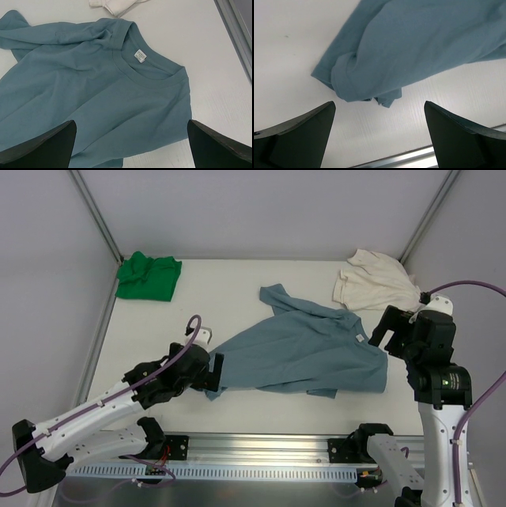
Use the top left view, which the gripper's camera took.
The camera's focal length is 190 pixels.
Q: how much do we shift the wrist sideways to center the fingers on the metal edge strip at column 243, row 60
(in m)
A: right 0.248 m
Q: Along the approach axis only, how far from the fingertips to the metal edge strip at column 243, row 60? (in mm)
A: about 263 mm
